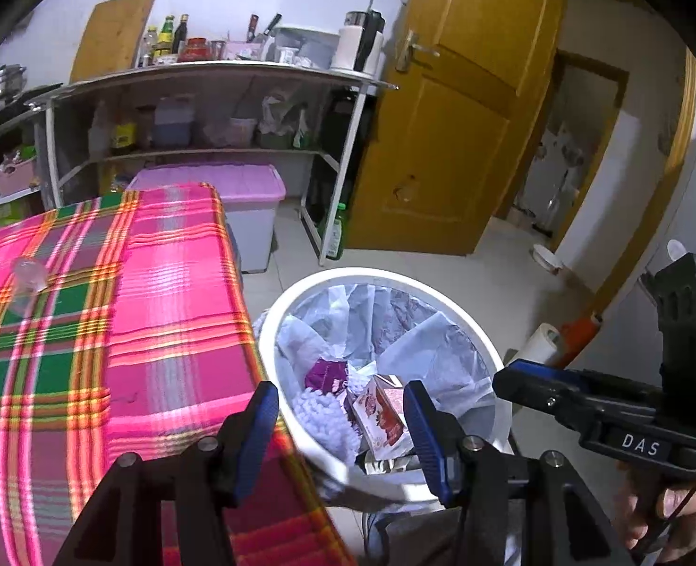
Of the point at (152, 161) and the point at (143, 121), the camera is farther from the point at (152, 161).
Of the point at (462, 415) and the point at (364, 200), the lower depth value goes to the point at (462, 415).
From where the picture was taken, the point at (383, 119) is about 957mm away.
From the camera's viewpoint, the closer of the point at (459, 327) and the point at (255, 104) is the point at (459, 327).
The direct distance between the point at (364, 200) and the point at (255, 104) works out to 641mm.
